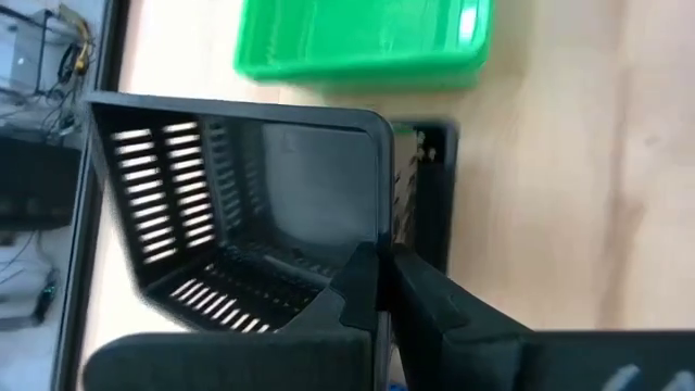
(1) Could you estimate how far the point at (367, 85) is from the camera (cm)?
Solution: 26 cm
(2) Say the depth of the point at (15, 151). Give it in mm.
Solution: 1778 mm
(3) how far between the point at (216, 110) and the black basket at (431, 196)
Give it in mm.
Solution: 136 mm
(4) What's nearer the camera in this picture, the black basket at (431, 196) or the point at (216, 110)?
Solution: The point at (216, 110)
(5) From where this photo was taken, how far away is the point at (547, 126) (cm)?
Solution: 21 cm
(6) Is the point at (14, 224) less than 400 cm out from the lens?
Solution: Yes
